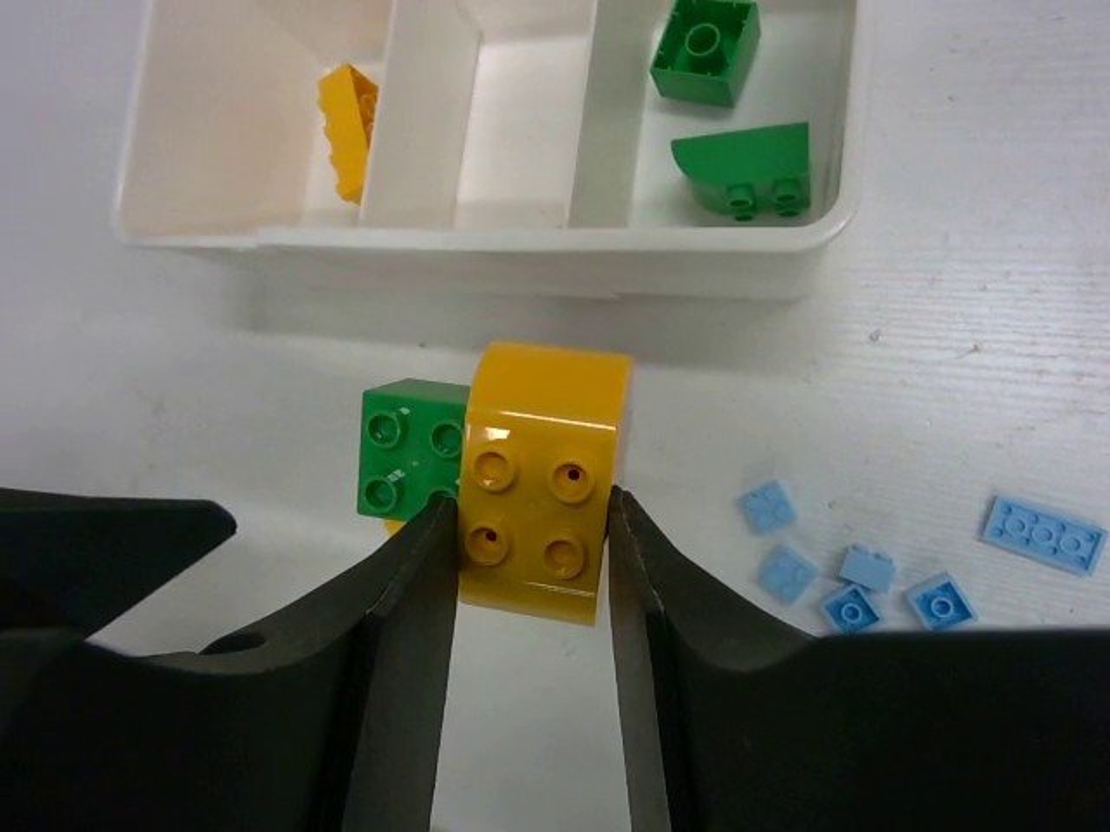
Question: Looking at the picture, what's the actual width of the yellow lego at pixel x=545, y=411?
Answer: 3.0 centimeters.

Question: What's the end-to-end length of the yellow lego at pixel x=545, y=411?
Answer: 5.5 centimeters.

